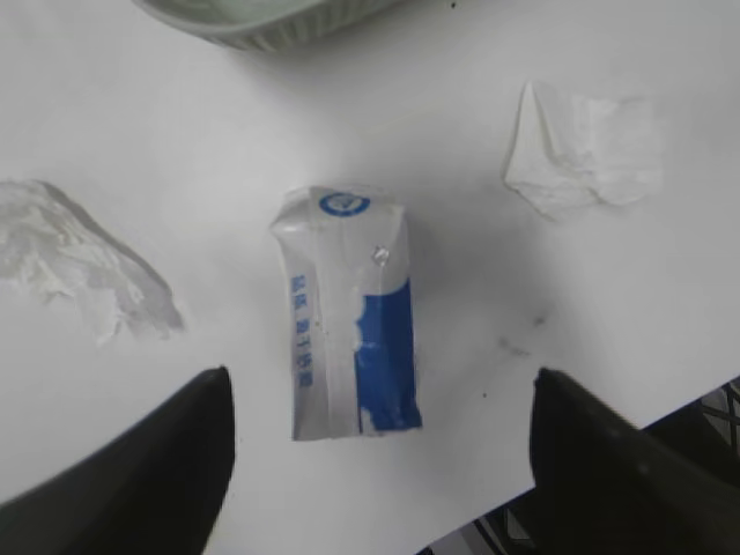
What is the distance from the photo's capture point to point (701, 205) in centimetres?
27.1

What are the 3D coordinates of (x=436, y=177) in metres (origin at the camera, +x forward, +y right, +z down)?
(0.258, 0.029, -0.037)

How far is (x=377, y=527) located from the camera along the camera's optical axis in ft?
0.935

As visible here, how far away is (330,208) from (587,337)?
0.578 feet

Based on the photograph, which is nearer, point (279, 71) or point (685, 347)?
point (279, 71)

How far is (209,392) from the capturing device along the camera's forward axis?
105 mm

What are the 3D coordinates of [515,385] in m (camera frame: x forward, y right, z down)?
(0.278, 0.069, 0.062)

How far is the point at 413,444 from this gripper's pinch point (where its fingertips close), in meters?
0.170

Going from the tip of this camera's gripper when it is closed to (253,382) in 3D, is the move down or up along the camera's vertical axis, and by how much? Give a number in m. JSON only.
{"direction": "down", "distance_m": 0.025}

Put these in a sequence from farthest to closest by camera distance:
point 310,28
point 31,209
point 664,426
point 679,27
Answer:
point 664,426 > point 679,27 > point 31,209 > point 310,28

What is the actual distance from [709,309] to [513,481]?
128 mm

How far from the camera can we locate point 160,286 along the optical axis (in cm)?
25.1

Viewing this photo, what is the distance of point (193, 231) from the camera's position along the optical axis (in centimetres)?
25.3

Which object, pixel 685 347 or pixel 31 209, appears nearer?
pixel 31 209

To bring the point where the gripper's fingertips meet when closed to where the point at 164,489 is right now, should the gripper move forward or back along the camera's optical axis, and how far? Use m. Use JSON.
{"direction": "back", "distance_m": 0.033}

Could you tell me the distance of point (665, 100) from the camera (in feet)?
0.855

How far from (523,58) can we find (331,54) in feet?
0.278

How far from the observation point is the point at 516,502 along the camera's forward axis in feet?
0.994

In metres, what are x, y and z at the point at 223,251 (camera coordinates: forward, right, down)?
(0.255, -0.067, -0.003)

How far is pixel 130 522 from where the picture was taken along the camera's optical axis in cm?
7.5

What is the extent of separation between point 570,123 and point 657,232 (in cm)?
7.1

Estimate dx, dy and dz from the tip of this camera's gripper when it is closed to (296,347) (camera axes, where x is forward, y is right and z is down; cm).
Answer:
(4.1, -2.4, -0.7)

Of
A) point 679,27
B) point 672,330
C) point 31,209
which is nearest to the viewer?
point 31,209

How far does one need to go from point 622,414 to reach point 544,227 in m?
0.105

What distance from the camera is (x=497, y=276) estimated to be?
268mm
